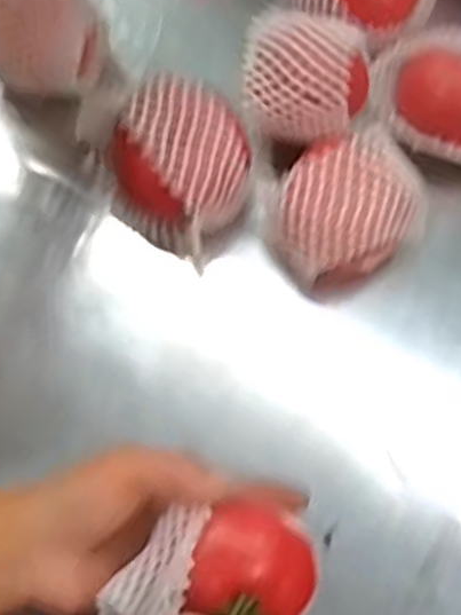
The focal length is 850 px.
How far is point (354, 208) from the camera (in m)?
0.497
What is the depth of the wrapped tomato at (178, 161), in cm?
52.5
